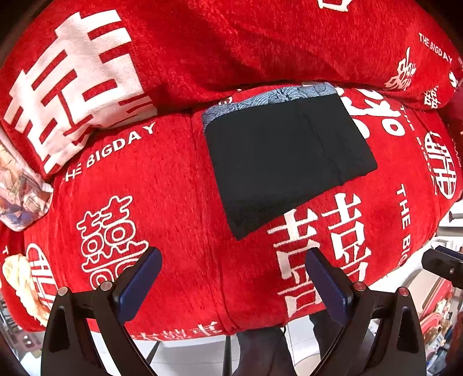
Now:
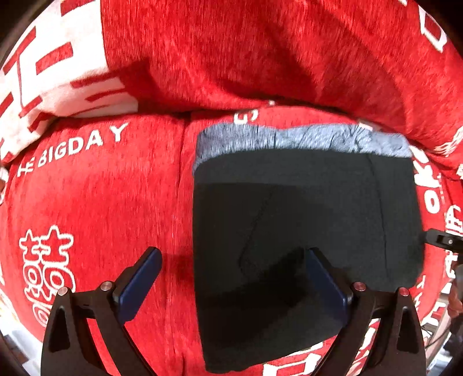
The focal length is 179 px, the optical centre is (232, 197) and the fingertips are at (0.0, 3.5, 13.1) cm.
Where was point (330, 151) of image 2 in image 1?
[270, 104]
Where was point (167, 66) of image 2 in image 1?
[176, 85]
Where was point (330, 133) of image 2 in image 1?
[267, 95]
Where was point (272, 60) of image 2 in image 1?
[230, 68]
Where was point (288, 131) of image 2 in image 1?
[244, 101]
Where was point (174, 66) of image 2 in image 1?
[179, 84]
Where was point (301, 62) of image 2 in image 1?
[245, 64]
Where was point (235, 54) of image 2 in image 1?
[210, 70]
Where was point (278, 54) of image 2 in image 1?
[232, 64]
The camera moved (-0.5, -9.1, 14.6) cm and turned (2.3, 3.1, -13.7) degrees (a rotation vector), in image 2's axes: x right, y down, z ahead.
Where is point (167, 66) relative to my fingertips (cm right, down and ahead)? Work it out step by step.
Same point in image 1: (176, 85)
Lens distortion: too large to triangulate
Estimated depth ≈ 13.7 cm
Right of the camera ≈ -6.7 cm
Down from the camera ≈ -13.3 cm
From the fingertips = (right, down, depth) - fingertips = (-6.7, -13.3, 13.7) - (0.0, 3.5, 13.1) = (-6.7, -16.8, 0.6) cm
Between the fingers? no
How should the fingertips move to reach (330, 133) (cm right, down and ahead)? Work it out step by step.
Same point in image 1: (267, 95)
Lens distortion: large, but it mostly cancels out here
Corrected for the turn = (267, 95) rotated by (-2.3, -3.1, 13.7) degrees = (278, 115)
Parallax in x = 278 - 330 = -52 px
Pixels from centre = 278 - 232 = 46 px
Depth = (focal length * move right - pixels from centre * move ahead) / parallax = (179 * (-0.5) - 46 * 14.6) / (-52) = (-89.5 - 671.6) / (-52) = -761.1 / (-52) = 14.6 cm
Right of the camera ≈ 9.3 cm
Down from the camera ≈ -6.2 cm
From the fingertips = (right, down, depth) - fingertips = (9.3, -6.2, 14.6) - (0.0, 3.5, 13.1) = (9.3, -9.7, 1.5) cm
Between the fingers? no
